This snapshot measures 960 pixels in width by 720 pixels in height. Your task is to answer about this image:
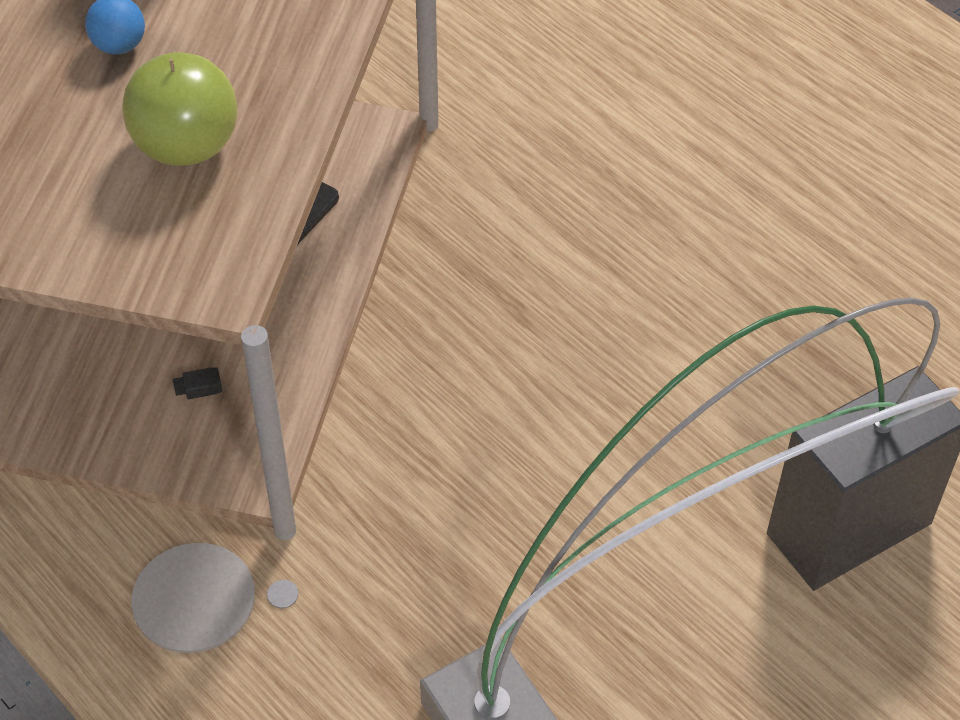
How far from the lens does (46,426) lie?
1394mm

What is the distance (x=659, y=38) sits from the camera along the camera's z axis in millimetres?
1681

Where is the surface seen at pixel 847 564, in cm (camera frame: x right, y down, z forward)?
(27.2, 15.1, 132.0)

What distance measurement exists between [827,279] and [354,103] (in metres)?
0.449

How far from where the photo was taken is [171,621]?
4.272ft

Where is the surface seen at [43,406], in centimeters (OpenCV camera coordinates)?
(-34.4, 3.7, 140.6)

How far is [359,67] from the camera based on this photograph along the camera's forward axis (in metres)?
1.311

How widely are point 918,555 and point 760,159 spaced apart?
0.415 m

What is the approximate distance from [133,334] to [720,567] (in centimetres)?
50.6

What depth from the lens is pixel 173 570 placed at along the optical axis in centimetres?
132.8

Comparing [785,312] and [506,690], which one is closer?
[785,312]

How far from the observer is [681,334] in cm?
146.9

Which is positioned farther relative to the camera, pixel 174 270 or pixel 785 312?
pixel 174 270

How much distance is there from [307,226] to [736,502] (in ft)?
1.414

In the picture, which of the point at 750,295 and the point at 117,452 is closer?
the point at 117,452

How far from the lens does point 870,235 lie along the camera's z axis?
5.034 feet

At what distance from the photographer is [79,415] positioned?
1.400 meters

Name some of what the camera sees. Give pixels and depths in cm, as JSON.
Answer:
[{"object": "coaster", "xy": [193, 597], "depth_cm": 131.4}, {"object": "ball", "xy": [115, 25], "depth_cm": 128.6}]
